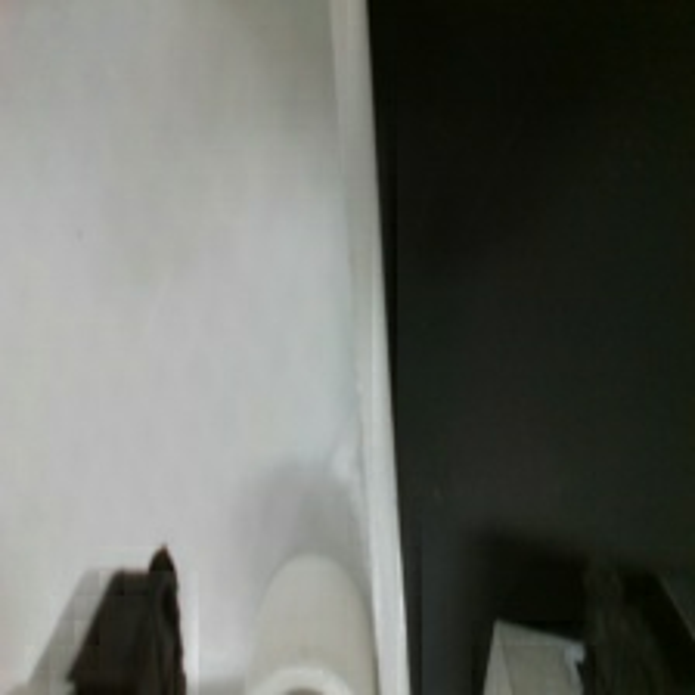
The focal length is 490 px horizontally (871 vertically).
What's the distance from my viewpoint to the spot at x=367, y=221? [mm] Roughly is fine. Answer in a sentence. The image puts the spot at x=367, y=221 at a depth of 97 millimetres.
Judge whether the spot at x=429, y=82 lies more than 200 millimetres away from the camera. Nope
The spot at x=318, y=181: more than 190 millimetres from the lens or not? Nope
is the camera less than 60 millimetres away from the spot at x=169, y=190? Nope
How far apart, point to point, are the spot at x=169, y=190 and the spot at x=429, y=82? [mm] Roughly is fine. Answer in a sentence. In the real scene, the spot at x=169, y=190 and the spot at x=429, y=82 are separated by 66 millimetres, point to point.
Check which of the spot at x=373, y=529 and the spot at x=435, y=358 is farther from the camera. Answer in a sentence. Between the spot at x=373, y=529 and the spot at x=435, y=358, the more distant from the lens is the spot at x=435, y=358.
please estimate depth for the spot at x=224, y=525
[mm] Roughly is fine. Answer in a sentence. Judging by eye, the spot at x=224, y=525 is 135 millimetres from the camera.
